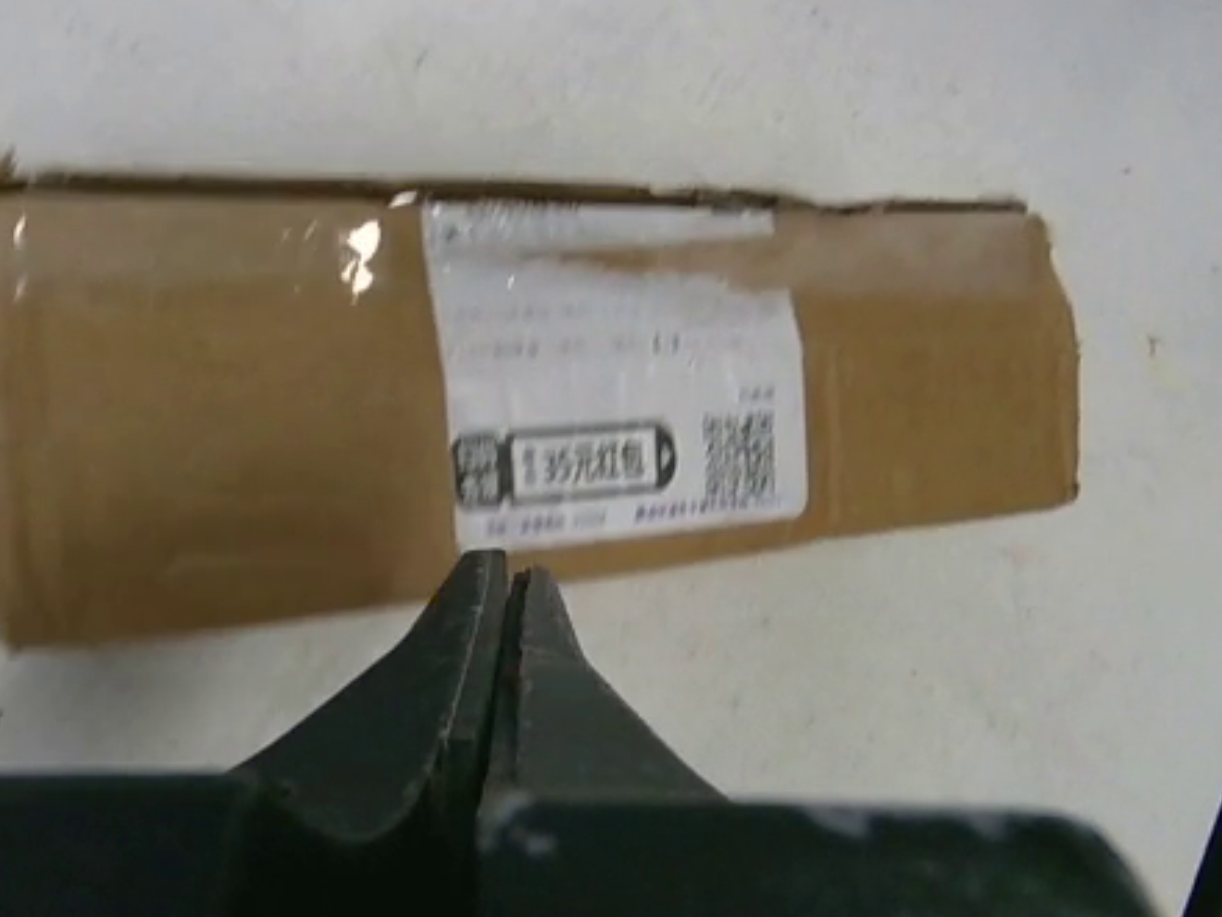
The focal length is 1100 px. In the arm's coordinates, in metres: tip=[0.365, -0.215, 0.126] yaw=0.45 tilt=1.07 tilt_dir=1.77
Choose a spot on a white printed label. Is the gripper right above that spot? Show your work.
White printed label: pixel (626, 407)
Going straight down, the gripper lands at: (331, 591)
Offset right in the image ≈ 0.038 m
Offset up in the image ≈ 0.034 m
Image right, in the arm's axes = (cos(yaw), sin(yaw)) = (cos(0.45), sin(0.45)) = (0.900, 0.435)
Image up, in the arm's axes = (-sin(yaw), cos(yaw)) = (-0.435, 0.900)
Move = offset right * image right + offset up * image up = 0.038 * (0.900, 0.435) + 0.034 * (-0.435, 0.900) = (0.019, 0.047) m
Goal = tip + move = (0.365, -0.215) + (0.019, 0.047) = (0.384, -0.168) m
Length of the move = sqrt(0.019^2 + 0.047^2) = 0.051 m
Lined up (within 0.02 m)? 0.051 >= 0.02, so no
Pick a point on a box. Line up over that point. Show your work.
Box: pixel (251, 401)
Going straight down, the gripper lands at: (331, 591)
Offset right in the image ≈ -0.030 m
Offset up in the image ≈ 0.030 m
Image right, in the arm's axes = (cos(yaw), sin(yaw)) = (cos(0.45), sin(0.45)) = (0.900, 0.435)
Image up, in the arm's axes = (-sin(yaw), cos(yaw)) = (-0.435, 0.900)
Move = offset right * image right + offset up * image up = -0.030 * (0.900, 0.435) + 0.030 * (-0.435, 0.900) = (-0.040, 0.014) m
Goal = tip + move = (0.365, -0.215) + (-0.040, 0.014) = (0.325, -0.201) m
Length of the move = sqrt((-0.040)^2 + 0.014^2) = 0.042 m
Lined up to begin with (within 0.02 m)? 0.042 >= 0.02, so no
